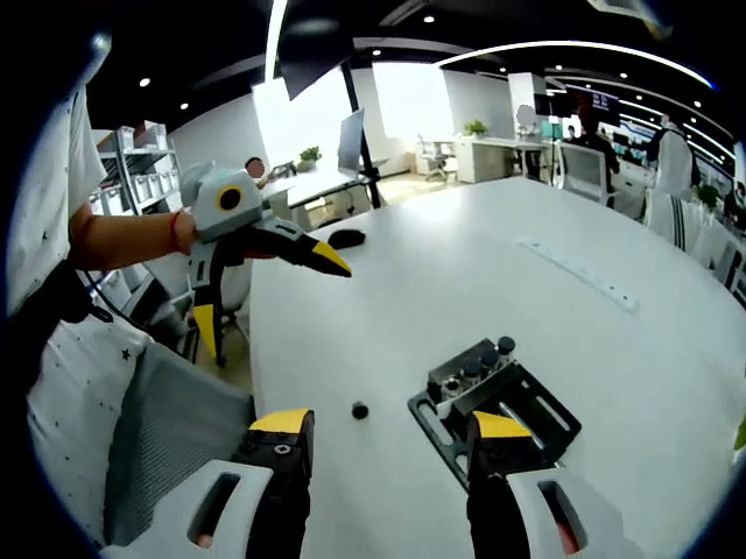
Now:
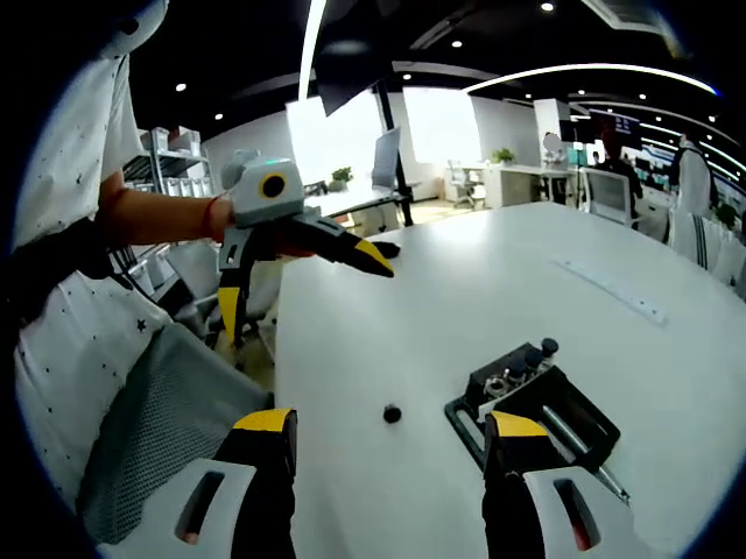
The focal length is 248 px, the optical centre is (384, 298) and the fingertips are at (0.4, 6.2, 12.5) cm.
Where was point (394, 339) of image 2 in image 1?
[363, 334]
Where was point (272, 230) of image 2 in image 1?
[235, 238]
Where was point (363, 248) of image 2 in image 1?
[319, 251]
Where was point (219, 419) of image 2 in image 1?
[210, 429]
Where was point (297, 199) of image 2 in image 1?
[255, 207]
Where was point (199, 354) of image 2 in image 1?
[182, 371]
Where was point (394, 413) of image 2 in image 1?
[362, 410]
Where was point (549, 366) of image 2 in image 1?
[507, 363]
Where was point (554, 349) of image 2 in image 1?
[510, 348]
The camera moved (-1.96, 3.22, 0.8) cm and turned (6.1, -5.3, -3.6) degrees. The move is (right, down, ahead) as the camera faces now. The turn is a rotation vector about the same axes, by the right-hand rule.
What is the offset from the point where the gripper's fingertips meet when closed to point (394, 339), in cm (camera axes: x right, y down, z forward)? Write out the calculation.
In image 1: (363, 334)
Lens distortion: small
Without the rotation = (363, 334) rotated by (-6.1, 5.3, 3.6) degrees = (383, 361)
Parallax in y = 361 - 339 = 22 px
Pixels from centre = 361 - 298 = 63 px
Depth = (focal length * move down - pixels from centre * move ahead) / parallax = (248 * 3.22 - 63 * 0.8) / 22 = (798.56 - 50.4) / 22 = 748.16 / 22 = 34.0 cm
Right of the camera = (x - centre x) * depth / focal length = (394 - 384) * 34.0 / 248 = 1.4 cm
Down from the camera = (y - centre y) * depth / focal length = (339 - 298) * 34.0 / 248 = 5.6 cm
From the fingertips = (right, down, depth) - fingertips = (1.4, 5.6, 34.0) - (0.4, 6.2, 12.5) = (1.0, -0.6, 21.5) cm
Would closing now pinch that exact spot? no
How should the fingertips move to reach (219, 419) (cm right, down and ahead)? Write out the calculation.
In image 1: (210, 429)
Lens distortion: too large to triangulate
Estimated depth ≈ 19.7 cm
Right of the camera ≈ -17.5 cm
Down from the camera ≈ 12.9 cm
From the fingertips = (right, down, depth) - fingertips = (-17.5, 12.9, 19.7) - (0.4, 6.2, 12.5) = (-17.9, 6.7, 7.2) cm
Would closing now pinch that exact spot? no
